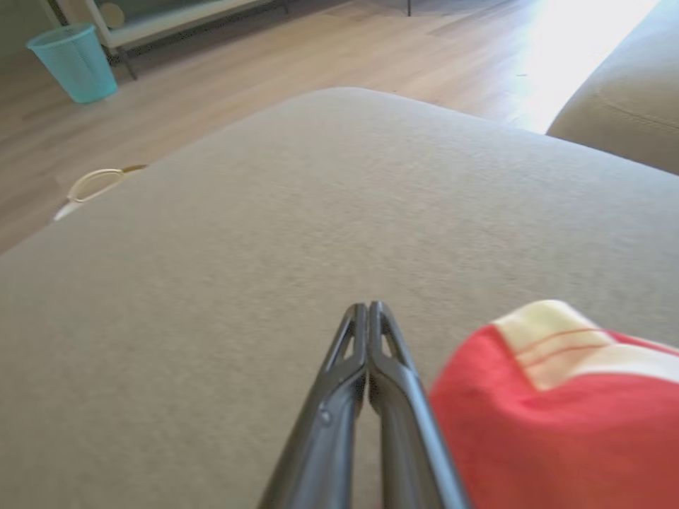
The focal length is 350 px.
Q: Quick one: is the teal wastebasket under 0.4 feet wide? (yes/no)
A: No
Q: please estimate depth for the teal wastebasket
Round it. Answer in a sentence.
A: By my estimate, the teal wastebasket is 4 feet from the camera.
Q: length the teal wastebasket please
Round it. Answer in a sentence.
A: The longest side of the teal wastebasket is approximately 1 foot.
